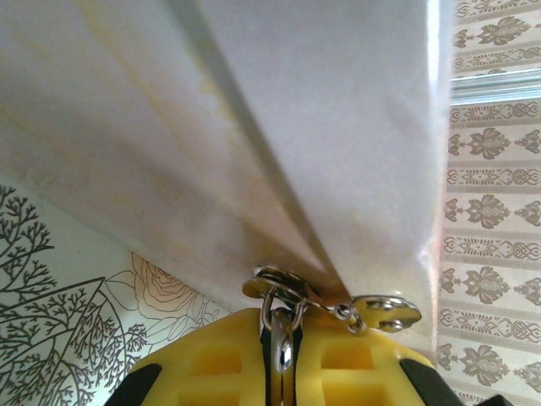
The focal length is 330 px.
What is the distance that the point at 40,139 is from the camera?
66 millimetres

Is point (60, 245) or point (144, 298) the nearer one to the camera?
point (60, 245)

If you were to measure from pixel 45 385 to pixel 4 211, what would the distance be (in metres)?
0.045

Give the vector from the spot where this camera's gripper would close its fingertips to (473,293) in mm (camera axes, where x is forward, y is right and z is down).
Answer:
(523, 377, 135)

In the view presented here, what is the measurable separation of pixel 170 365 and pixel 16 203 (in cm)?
5.1

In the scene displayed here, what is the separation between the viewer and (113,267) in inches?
3.82

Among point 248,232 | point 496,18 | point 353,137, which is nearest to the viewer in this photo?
point 353,137

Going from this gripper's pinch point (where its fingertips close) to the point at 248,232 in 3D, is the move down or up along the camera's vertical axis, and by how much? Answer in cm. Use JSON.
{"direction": "up", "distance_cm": 2.8}

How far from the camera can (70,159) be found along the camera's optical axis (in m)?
0.068

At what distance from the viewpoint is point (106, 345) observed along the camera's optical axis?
9.6 cm

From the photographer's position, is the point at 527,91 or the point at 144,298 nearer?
the point at 144,298

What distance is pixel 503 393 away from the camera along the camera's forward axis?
0.565 metres

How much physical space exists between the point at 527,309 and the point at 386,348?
68.3 cm

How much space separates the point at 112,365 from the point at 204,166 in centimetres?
7.7

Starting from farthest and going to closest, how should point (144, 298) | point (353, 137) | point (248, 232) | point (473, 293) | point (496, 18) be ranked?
point (473, 293), point (496, 18), point (144, 298), point (248, 232), point (353, 137)

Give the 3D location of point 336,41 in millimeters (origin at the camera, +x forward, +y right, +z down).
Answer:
(35, 7, -17)

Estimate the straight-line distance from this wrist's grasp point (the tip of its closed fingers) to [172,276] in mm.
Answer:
44

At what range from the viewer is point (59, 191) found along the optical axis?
0.255ft

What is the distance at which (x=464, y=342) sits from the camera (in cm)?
60.6

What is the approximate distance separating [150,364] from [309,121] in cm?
5.5

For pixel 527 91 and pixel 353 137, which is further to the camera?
pixel 527 91

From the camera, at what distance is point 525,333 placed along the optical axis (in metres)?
0.570

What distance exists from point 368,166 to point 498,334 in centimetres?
71.0

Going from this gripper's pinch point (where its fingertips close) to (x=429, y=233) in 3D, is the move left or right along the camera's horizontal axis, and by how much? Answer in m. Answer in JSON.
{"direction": "right", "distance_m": 0.023}

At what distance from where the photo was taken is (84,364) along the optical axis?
9.0 centimetres

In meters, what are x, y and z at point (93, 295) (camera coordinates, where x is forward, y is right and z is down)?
(0.091, -0.050, 0.026)

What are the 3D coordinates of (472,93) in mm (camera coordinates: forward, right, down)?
(685, 417, -231)
